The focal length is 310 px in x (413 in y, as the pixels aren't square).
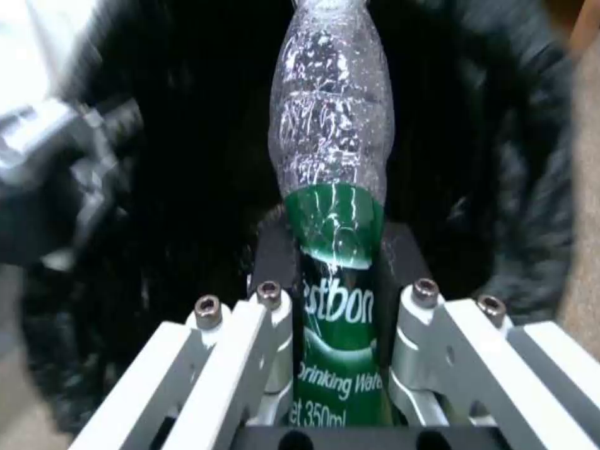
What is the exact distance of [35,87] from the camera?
1.294ft

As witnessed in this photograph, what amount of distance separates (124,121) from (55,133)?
4.8 centimetres

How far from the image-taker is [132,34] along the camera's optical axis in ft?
0.562

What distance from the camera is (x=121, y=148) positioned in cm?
17.8

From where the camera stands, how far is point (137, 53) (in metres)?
0.176

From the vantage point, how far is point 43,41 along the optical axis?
38.6cm

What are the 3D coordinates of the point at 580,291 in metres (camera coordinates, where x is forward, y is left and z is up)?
(0.528, -0.487, -0.086)

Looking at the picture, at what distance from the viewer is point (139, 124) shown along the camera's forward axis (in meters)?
0.187

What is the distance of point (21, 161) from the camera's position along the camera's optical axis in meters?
0.117

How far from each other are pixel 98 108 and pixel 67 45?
1.104ft

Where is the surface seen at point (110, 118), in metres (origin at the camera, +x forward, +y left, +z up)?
(0.170, 0.105, 0.045)

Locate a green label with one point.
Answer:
(335, 283)

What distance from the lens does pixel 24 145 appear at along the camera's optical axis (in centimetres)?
11.9

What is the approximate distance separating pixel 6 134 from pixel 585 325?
711 millimetres
